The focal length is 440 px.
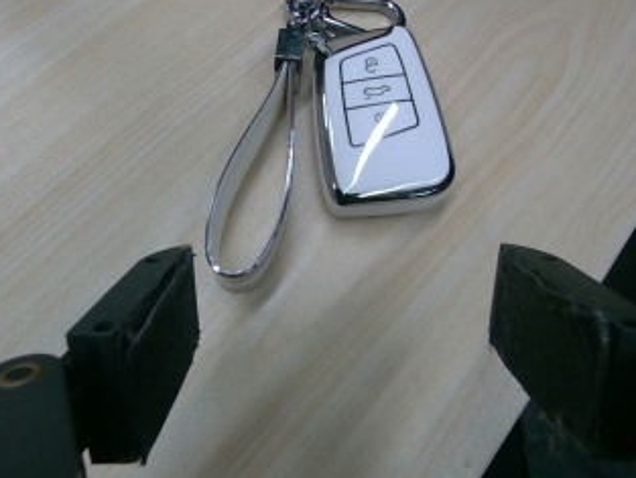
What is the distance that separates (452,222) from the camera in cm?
14.4

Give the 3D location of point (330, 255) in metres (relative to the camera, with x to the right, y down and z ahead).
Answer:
(0.004, 0.005, 0.137)

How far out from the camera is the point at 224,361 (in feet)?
0.407

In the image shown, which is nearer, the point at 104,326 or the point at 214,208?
the point at 104,326

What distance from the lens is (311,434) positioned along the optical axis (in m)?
0.119

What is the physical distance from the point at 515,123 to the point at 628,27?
74 millimetres

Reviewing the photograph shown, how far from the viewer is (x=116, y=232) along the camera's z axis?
0.135m

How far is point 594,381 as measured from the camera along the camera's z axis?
0.065m

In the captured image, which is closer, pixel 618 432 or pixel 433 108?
pixel 618 432

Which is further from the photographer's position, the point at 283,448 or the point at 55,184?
the point at 55,184

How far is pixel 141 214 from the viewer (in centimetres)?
13.7

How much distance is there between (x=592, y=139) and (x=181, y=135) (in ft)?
0.476

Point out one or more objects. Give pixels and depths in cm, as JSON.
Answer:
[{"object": "fob", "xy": [383, 123], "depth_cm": 13.7}]

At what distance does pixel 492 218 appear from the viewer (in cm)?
14.6

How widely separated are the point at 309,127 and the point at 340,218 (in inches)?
1.40

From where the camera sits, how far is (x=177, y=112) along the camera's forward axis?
0.496ft

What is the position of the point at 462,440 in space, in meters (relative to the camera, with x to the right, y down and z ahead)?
(0.040, 0.055, 0.121)

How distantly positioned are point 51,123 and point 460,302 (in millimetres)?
146
